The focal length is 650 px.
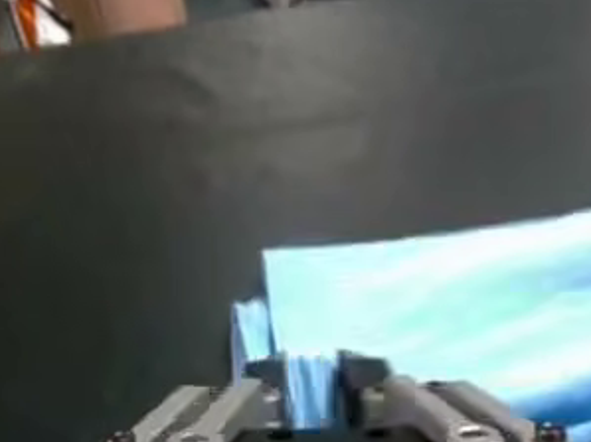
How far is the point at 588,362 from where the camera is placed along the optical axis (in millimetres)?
256

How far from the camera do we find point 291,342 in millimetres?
281

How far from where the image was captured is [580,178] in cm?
35.9

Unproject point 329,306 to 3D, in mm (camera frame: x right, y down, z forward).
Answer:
(15, 38, 292)

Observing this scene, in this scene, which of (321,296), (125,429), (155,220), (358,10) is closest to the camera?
(125,429)

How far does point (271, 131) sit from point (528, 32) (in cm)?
22.9

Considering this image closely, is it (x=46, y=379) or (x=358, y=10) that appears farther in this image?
(x=358, y=10)

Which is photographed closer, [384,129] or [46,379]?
[46,379]

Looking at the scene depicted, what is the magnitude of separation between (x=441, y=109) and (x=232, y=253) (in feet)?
0.593

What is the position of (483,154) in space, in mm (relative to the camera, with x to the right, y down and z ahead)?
(110, -39, 383)

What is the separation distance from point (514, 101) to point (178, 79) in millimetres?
239

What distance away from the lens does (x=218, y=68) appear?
492 mm

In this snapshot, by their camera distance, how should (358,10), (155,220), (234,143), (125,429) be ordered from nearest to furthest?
(125,429), (155,220), (234,143), (358,10)

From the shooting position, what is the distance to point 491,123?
40.8 centimetres

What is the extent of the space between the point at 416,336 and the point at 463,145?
157mm

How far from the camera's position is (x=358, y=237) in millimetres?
335

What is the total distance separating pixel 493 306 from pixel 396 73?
0.779 feet

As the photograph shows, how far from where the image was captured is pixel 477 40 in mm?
498

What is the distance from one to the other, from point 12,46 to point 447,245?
95.3 centimetres

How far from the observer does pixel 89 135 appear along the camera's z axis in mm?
433

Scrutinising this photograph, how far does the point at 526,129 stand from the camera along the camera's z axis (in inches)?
15.79

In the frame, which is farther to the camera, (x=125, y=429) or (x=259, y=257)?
(x=259, y=257)

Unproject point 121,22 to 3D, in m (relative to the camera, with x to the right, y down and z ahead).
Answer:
(-0.471, -0.536, 1.744)
